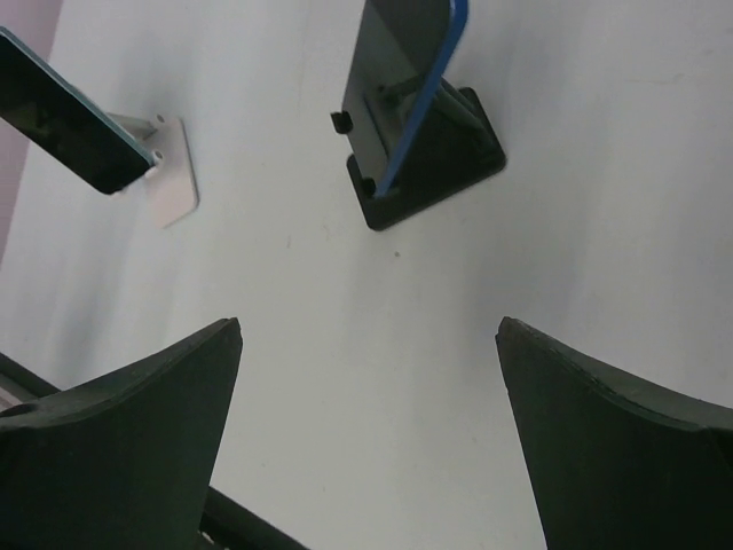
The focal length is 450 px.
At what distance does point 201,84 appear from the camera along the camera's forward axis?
464mm

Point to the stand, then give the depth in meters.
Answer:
(452,149), 0.325 meters

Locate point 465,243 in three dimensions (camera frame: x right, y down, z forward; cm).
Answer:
(6.7, -2.5, 32.2)

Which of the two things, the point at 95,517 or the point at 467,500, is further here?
the point at 467,500

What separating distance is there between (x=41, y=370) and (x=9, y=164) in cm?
31.2

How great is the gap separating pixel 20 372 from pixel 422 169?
58.4 cm

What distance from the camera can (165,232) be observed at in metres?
0.468

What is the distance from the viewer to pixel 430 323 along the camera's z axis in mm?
329

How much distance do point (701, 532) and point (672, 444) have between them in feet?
0.040

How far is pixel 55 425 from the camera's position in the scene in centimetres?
6.6

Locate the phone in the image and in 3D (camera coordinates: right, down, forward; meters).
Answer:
(427, 94), at (0.025, -0.083, 0.201)

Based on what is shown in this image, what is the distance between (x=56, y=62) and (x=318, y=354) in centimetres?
56.7

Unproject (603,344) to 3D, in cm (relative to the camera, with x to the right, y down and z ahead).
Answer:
(14.4, 4.1, 27.6)

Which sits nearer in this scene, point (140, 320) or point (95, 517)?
point (95, 517)

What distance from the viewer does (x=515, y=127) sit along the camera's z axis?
313 mm

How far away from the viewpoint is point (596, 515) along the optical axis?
8.5 cm

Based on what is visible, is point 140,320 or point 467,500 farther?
point 140,320

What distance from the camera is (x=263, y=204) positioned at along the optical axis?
1.346 ft

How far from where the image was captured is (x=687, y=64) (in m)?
0.269
